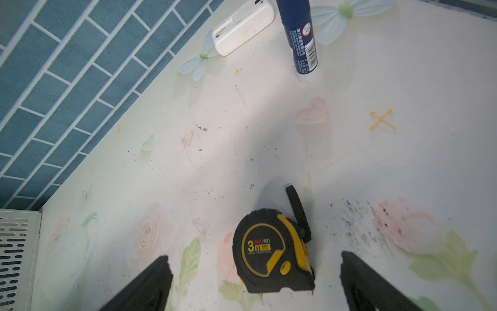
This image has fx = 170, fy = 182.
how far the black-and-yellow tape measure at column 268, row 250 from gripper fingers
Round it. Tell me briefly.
I'd put it at 5 cm.
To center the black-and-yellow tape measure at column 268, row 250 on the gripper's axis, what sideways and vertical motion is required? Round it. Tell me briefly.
You'd move 1 cm right and 4 cm down.
